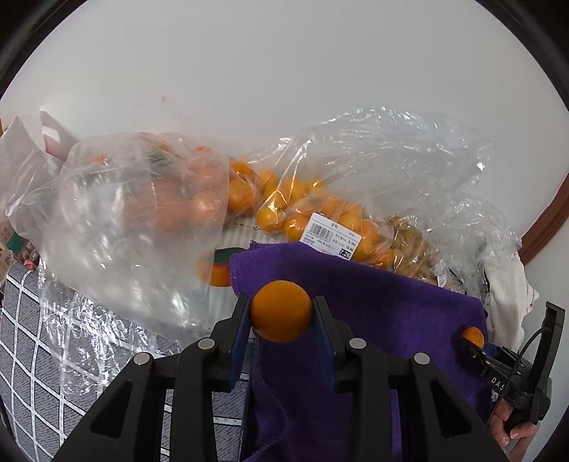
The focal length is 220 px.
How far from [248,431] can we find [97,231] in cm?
17.9

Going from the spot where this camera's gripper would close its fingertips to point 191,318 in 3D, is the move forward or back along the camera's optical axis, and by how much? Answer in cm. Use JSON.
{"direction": "forward", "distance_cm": 2.7}

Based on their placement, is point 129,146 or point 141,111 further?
point 141,111

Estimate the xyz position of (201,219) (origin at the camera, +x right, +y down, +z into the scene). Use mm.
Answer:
(-66, -23, 172)

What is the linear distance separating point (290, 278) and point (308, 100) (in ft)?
0.65

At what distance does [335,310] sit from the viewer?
0.19 metres

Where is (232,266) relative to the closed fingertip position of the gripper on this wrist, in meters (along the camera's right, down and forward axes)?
(-0.037, -0.020, 0.034)

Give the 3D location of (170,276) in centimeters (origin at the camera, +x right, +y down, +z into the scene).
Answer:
(-8.7, 2.3, 15.5)

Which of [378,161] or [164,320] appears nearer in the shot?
[164,320]

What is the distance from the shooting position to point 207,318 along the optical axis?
16.3 cm

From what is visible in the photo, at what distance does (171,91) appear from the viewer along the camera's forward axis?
0.20 metres

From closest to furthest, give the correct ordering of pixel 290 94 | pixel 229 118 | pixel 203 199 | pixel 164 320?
pixel 164 320
pixel 203 199
pixel 290 94
pixel 229 118

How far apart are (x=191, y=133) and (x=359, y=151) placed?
210 mm

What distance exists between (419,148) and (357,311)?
20.8 centimetres

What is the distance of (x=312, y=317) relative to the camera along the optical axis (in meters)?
0.11

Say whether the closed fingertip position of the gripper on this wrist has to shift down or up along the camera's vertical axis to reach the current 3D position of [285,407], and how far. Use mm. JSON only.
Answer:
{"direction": "down", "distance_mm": 70}

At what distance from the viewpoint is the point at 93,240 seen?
0.12 m

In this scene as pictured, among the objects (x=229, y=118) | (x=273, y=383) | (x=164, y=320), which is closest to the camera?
(x=273, y=383)

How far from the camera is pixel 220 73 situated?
0.606 feet

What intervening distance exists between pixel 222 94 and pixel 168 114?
80 mm

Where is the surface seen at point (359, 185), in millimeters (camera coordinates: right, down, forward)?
(91, -71, 234)

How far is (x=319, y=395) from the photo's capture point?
5.25 inches

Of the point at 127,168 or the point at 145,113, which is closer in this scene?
the point at 127,168

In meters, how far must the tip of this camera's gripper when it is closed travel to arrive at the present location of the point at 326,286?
0.07

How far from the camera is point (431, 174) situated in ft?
0.76

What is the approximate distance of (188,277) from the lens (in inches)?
6.46

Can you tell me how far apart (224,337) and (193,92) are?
0.27 meters
